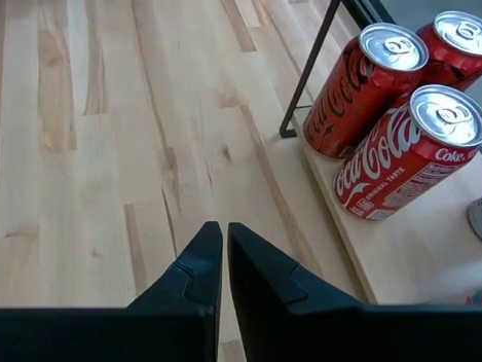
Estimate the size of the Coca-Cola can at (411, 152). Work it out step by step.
True size ~ 12.6 cm
Endpoints: (351, 212), (467, 97)
Size in the image = sqrt((467 - 351)**2 + (212 - 97)**2) = 163 px
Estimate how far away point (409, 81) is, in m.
0.255
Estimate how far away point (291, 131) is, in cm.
41.6
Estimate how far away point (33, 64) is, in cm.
44.5
